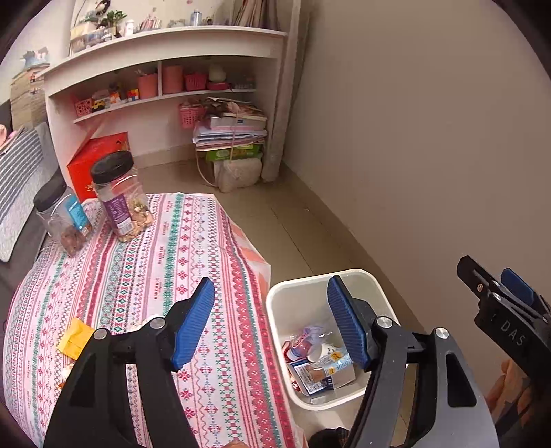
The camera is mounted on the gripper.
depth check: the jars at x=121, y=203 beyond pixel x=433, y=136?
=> No
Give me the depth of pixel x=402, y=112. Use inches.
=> 17.3 in
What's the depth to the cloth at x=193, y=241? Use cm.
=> 39.1 cm
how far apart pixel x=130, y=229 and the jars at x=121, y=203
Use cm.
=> 6.5 cm
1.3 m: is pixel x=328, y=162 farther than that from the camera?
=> No
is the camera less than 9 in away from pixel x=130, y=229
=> No
